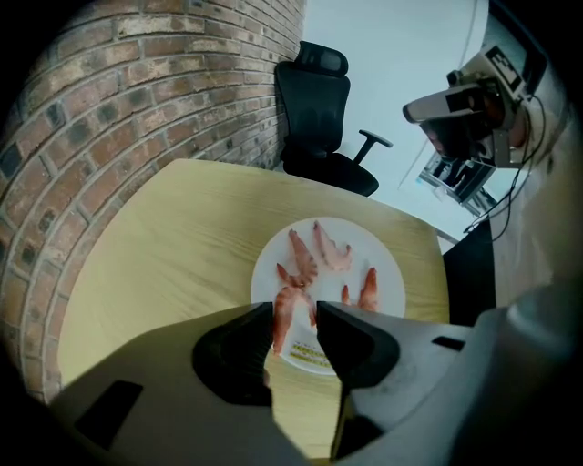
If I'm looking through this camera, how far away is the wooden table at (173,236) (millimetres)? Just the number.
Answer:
150
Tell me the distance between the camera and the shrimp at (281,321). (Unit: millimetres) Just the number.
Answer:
103
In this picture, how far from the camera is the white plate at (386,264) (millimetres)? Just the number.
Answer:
134
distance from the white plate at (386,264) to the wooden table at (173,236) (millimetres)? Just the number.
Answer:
265
